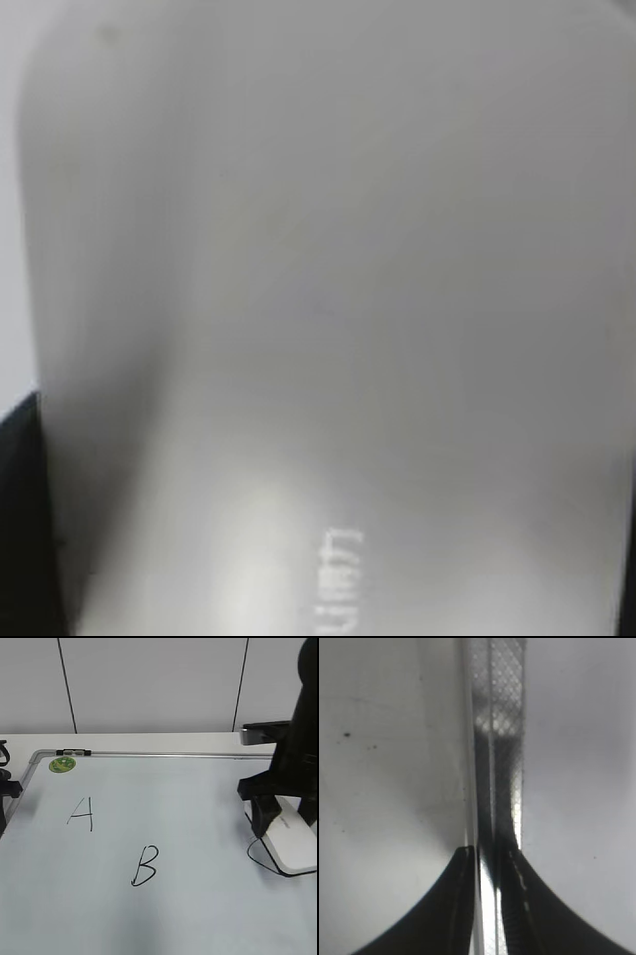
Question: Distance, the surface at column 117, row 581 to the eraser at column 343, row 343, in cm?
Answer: 3.6

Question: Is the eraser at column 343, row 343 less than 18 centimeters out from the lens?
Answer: Yep

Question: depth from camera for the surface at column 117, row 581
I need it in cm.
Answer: 11.0

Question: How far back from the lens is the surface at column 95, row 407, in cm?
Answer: 10.4

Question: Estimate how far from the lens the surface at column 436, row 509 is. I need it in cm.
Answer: 10.5

